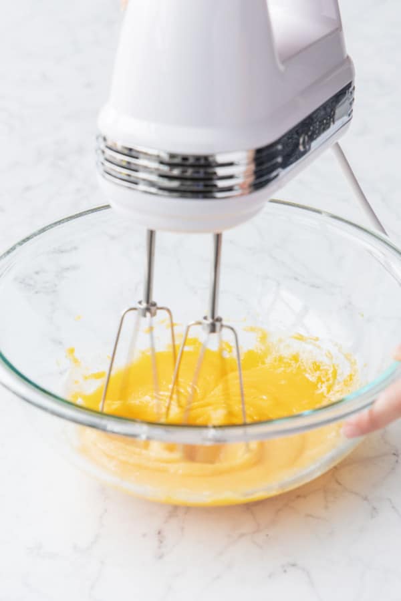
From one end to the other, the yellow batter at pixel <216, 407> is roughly 17.9 cm.
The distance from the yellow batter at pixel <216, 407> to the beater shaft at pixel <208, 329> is 9.9 cm.
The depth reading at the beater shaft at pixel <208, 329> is 84.9 cm.
